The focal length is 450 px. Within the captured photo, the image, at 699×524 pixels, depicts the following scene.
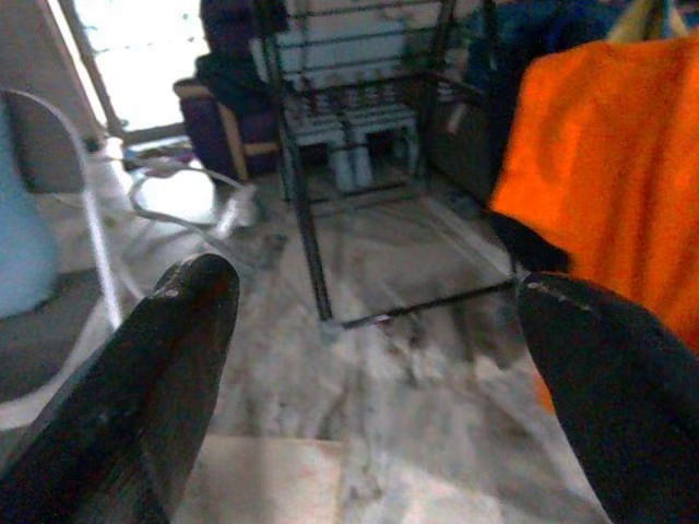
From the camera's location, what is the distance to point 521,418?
91.5 cm

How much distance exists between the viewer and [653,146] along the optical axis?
314 mm

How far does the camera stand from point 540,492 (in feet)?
2.611

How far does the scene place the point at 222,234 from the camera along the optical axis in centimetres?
131.9

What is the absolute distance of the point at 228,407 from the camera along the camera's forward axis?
3.290 ft

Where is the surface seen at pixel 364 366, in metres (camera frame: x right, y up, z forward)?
(0.027, -0.255, 1.065)

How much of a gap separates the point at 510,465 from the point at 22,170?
1.019 metres

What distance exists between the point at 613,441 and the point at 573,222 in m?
0.334

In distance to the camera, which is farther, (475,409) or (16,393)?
(475,409)

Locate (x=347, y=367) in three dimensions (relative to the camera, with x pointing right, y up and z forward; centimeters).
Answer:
(-1.3, -25.8, 106.8)

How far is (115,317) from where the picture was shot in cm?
75.0

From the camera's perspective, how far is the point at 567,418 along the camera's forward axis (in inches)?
3.31

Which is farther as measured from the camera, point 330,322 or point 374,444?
point 330,322

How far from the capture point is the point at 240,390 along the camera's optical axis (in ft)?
3.418

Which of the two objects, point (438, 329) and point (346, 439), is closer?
point (346, 439)

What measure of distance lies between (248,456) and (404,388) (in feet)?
1.197

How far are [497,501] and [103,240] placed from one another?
2.741ft

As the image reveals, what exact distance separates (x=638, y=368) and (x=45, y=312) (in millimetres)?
868

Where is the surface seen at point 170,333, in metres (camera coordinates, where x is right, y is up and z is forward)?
(-0.028, -0.011, 0.067)

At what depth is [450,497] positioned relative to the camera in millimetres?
802

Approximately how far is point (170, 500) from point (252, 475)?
90.1 centimetres

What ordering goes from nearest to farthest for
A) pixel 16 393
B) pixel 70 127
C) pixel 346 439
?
1. pixel 16 393
2. pixel 70 127
3. pixel 346 439

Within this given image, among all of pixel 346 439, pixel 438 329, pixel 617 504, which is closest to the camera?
pixel 617 504
